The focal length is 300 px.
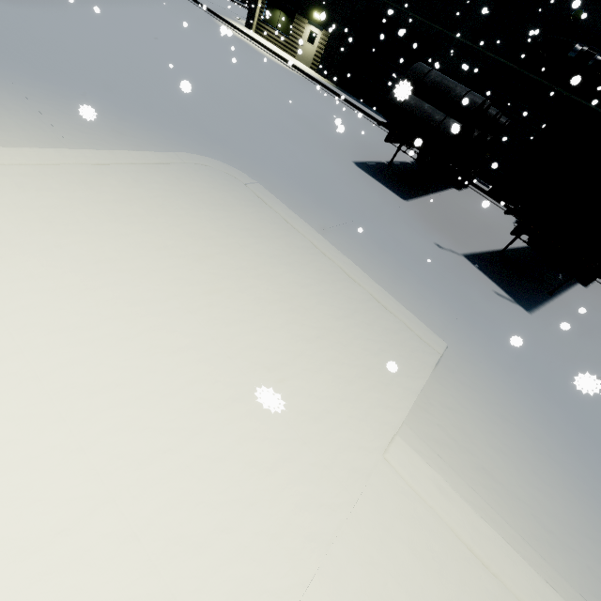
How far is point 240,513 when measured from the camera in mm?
2064

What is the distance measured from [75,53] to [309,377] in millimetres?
9512

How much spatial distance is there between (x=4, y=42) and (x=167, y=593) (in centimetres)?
969

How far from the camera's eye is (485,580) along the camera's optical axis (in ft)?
7.86

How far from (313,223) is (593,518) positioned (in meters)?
5.84

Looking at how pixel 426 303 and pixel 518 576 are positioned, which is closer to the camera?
pixel 518 576

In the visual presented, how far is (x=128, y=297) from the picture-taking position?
9.43 ft

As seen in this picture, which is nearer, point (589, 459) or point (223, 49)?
point (589, 459)

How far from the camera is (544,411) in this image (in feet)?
15.7

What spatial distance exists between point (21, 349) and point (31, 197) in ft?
6.43

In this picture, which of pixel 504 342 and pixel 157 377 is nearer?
pixel 157 377

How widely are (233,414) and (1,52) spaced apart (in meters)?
8.37

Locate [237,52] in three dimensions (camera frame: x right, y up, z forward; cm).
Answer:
(-341, 1338, 1619)

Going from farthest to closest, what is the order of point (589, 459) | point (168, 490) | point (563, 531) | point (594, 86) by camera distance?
point (594, 86), point (589, 459), point (563, 531), point (168, 490)

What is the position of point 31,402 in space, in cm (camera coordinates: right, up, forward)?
(-181, -69, 202)

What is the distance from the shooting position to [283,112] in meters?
11.2

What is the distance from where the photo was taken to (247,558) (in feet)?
6.27

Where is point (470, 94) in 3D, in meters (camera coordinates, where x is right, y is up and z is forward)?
(4.71, 5.72, 8.34)

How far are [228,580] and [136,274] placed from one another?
2.65 meters

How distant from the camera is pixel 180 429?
227 cm

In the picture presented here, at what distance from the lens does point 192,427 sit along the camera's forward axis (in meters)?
2.31

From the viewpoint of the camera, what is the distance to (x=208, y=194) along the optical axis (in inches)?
184

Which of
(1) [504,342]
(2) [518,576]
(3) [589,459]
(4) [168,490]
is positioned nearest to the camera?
(4) [168,490]
